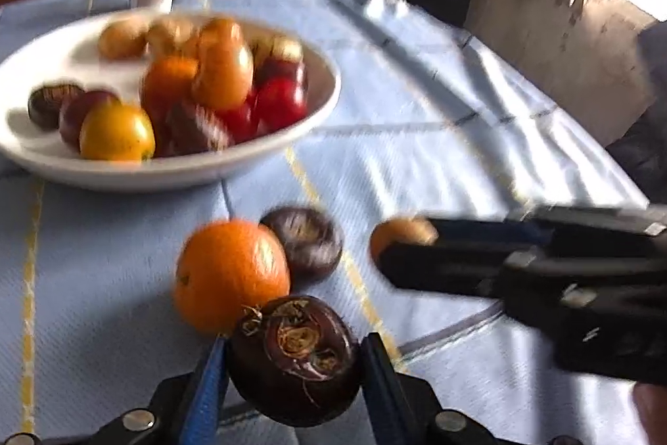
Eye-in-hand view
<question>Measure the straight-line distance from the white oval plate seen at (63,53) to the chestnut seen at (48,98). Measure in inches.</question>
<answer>around 4.1 in</answer>
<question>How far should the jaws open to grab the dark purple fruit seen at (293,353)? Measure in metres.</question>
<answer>around 0.037 m</answer>
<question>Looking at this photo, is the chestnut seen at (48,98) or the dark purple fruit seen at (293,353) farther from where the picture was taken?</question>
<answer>the chestnut</answer>
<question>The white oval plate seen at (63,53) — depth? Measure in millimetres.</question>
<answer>around 278 mm</answer>
